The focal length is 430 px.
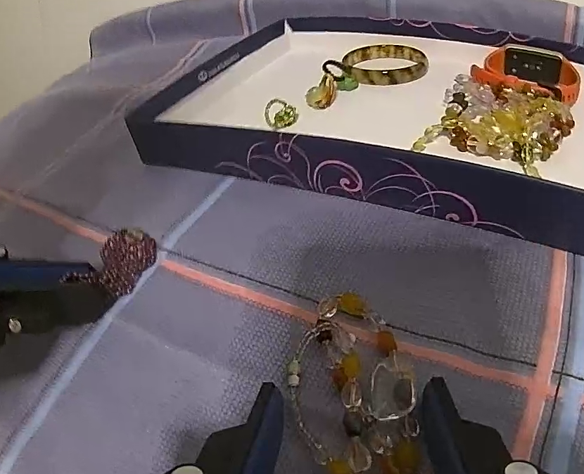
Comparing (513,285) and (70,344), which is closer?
(513,285)

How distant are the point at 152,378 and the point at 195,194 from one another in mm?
106

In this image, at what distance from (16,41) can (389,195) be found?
998 millimetres

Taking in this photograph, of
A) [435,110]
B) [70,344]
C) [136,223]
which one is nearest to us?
[70,344]

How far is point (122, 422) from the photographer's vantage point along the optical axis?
0.433 ft

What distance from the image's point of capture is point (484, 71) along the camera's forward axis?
23.7 cm

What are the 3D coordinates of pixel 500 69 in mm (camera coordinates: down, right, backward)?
(-121, 140, -260)

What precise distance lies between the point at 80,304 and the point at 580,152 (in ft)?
0.828

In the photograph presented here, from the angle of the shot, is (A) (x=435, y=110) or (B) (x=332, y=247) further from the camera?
(A) (x=435, y=110)

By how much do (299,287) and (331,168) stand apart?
5.6 centimetres

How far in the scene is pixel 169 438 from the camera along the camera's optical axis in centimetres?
12.5

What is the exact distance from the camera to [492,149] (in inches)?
7.59

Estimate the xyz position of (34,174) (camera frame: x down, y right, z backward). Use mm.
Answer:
(-54, -203, -295)

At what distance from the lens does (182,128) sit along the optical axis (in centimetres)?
21.9

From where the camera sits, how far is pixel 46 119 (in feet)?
1.241

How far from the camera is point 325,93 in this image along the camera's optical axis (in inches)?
10.22

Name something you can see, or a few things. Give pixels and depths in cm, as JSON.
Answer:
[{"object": "tray", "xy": [421, 195], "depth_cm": 17.0}]

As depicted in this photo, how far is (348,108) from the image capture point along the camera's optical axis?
0.256 meters
